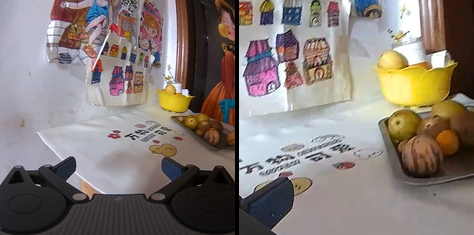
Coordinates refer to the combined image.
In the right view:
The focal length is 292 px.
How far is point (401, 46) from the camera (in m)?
0.678
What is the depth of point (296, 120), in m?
0.603
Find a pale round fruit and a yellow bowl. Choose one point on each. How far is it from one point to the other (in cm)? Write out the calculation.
Pale round fruit: pixel (392, 59), depth ≈ 64.3 cm
Yellow bowl: pixel (416, 84), depth ≈ 65.0 cm
Gap across the image ≈ 7.7 cm
Depth gap = 65.0 - 64.3 = 0.7 cm
Distance = √(gap across the image² + depth gap²) = √(7.7² + 0.7²) = 7.7 cm
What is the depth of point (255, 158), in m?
0.410
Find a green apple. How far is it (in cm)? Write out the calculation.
Position in the image: (403, 125)
Edges: (387, 130), (421, 119)
Size in pixels = √((421 - 387)² + (130 - 119)²) = 36 px
Physical size ≈ 5.4 cm
Depth = focal length × physical size / size in pixels = 292 × 5.4 / 36 = 43.8 cm
